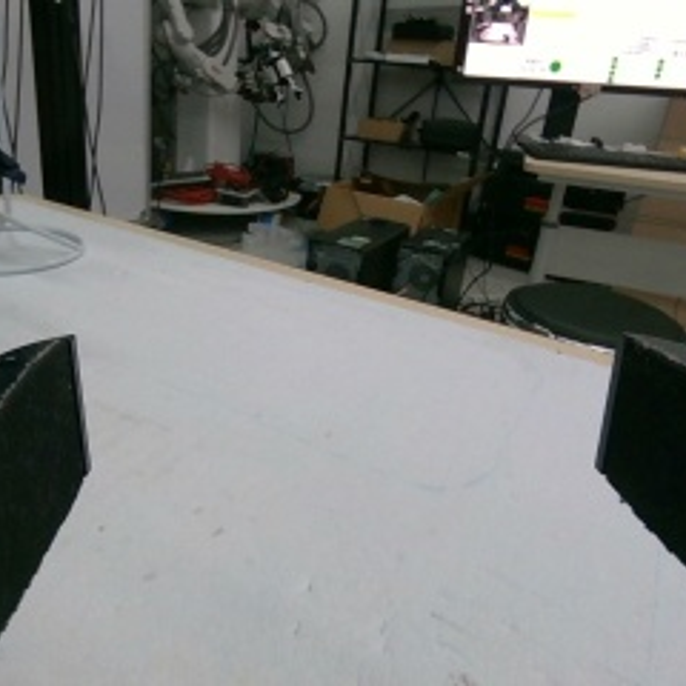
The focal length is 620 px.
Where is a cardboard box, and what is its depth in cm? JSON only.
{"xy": [427, 207], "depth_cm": 253.6}
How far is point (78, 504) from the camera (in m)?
0.249
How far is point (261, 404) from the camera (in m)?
0.332
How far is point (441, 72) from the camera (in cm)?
305.5
